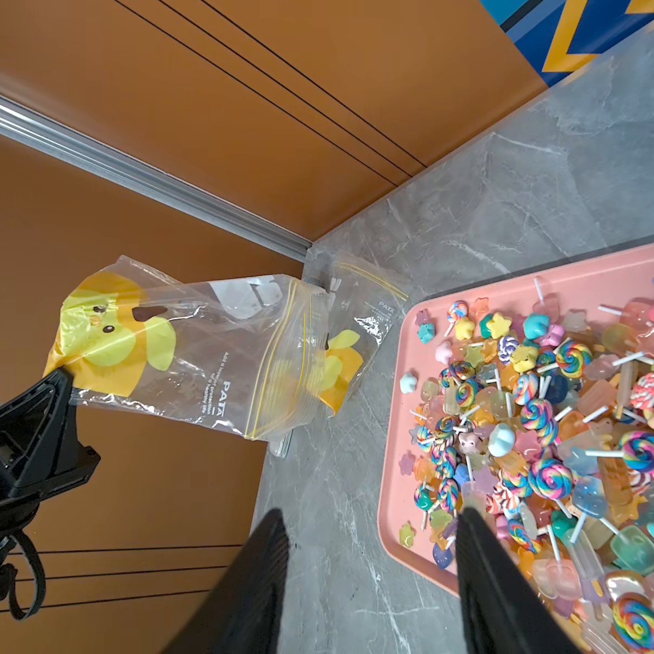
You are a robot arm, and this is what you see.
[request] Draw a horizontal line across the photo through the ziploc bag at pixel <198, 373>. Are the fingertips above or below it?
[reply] In the photo, the fingertips are below the ziploc bag at pixel <198, 373>.
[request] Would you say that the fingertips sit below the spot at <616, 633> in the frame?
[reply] No.
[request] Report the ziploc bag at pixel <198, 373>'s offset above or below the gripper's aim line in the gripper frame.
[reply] Shift 4.4 in down.
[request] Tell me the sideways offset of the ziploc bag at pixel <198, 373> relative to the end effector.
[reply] About 6.6 in to the left.
